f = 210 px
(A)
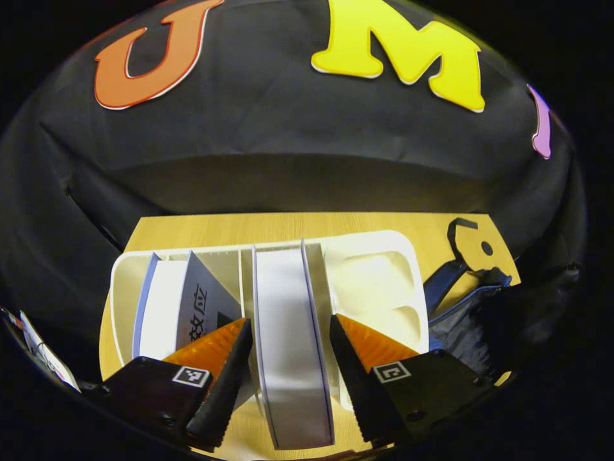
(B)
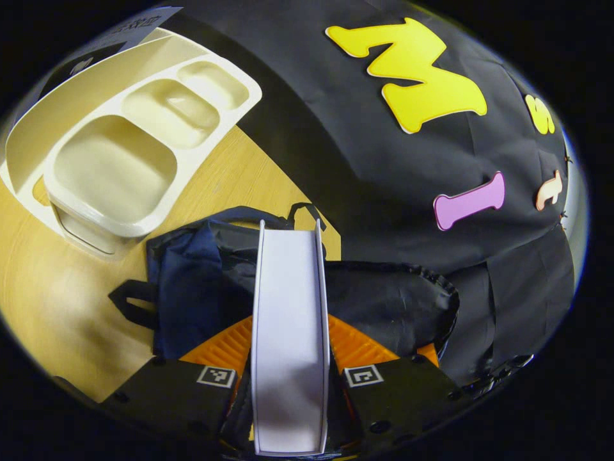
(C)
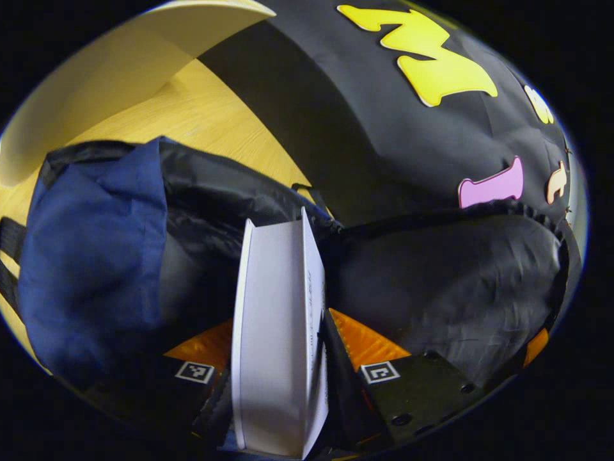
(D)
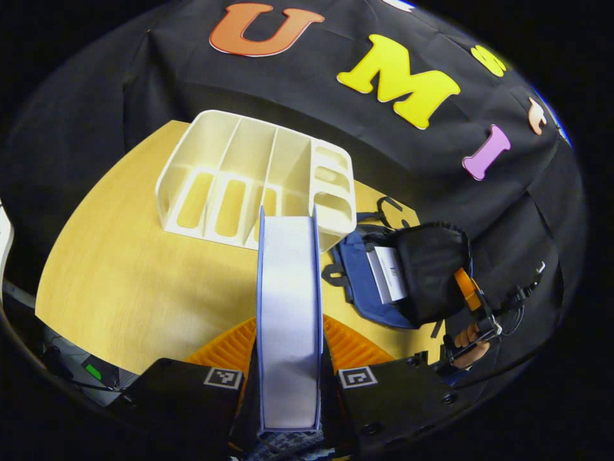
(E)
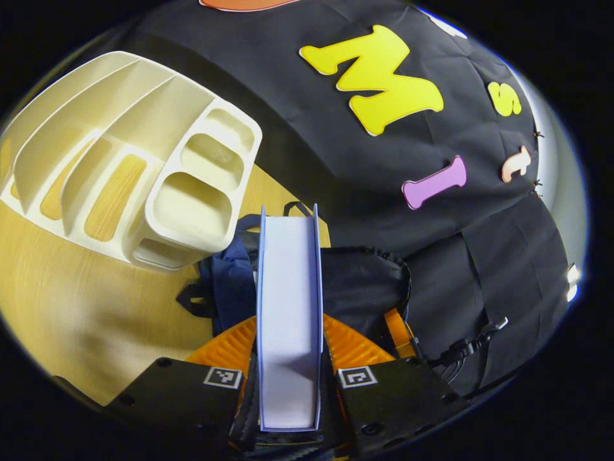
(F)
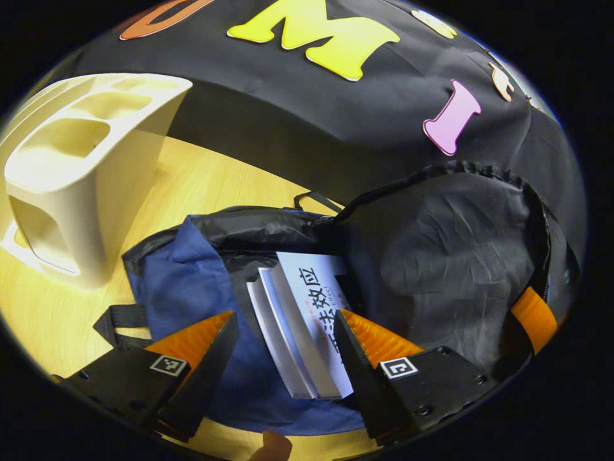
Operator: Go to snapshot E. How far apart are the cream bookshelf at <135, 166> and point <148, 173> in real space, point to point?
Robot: They're about 3.0 cm apart.
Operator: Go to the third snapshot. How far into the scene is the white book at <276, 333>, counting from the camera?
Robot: Roughly 8.2 cm from the viewpoint.
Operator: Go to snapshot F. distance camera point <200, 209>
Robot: The depth is 27.9 cm.
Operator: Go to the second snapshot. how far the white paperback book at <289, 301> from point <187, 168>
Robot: I'd say 13.1 cm.
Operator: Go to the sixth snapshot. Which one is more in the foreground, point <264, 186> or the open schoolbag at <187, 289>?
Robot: The open schoolbag at <187, 289> is closer.
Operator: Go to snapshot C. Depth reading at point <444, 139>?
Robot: I'd estimate 33.1 cm.
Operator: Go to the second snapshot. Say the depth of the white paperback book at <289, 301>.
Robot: The camera is 10.6 cm from the white paperback book at <289, 301>.
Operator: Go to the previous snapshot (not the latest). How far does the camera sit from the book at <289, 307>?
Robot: That's 10.7 cm.
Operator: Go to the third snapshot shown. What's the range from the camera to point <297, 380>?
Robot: Approximately 6.5 cm.
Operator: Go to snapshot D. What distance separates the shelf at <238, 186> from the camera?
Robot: Depth: 46.3 cm.
